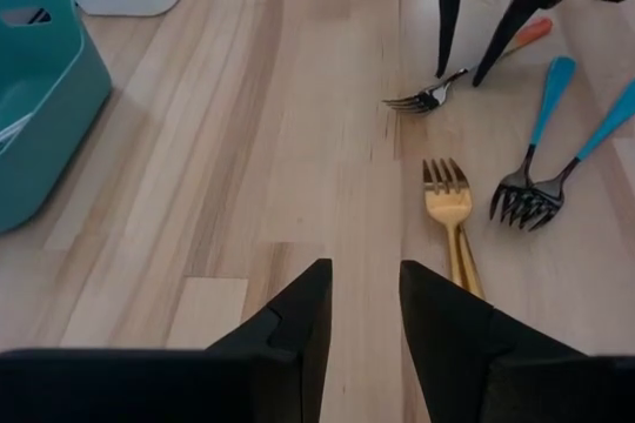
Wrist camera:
[INFO] end effector tip to the teal bin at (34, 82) distance: 0.43 m
[INFO] TCP to the gold fork along tool axis: 0.13 m
[INFO] the gold fork lateral side relative to the gripper: right
